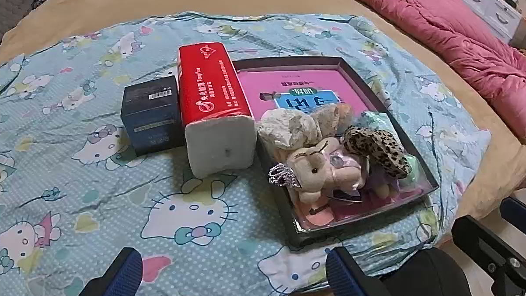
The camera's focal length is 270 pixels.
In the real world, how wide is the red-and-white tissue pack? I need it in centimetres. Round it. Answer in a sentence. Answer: The physical width of the red-and-white tissue pack comes out to 7 centimetres.
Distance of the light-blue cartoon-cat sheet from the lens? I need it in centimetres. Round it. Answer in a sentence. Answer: Along the camera's viewing axis, the light-blue cartoon-cat sheet is 34 centimetres out.
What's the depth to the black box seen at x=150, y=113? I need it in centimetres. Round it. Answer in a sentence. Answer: The black box seen at x=150, y=113 appears at a camera distance of 31 centimetres.
